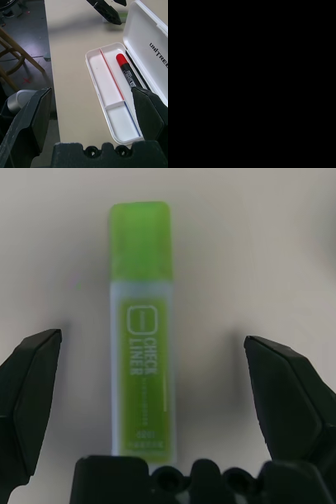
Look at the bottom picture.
Query: How far off is point [152, 286] from whoever took this picture? Give it in cm. Leave out the unit.
Result: 12.4
Query: The light-green bar @ [142, 331] from point [19, 271], distance? Give it in cm. Leave out the unit.
Result: 5.9
Query: How far is point [275, 406] to point [286, 219]? Give it in cm. Leave out the unit.
Result: 8.1
Query: How much more remote from the camera is point [286, 219] than point [275, 406]? Give it in cm. Leave out the unit.
Result: 3.8
Query: Give me the depth of point [44, 345]. Give it in cm. Leave out the unit.
Result: 10.3
Query: Depth to point [19, 271], please. Give it in cm. Leave out the unit.
Result: 13.1
Query: Depth estimate for the light-green bar @ [142, 331], please. Give it in cm. Leave out the unit.
Result: 12.3
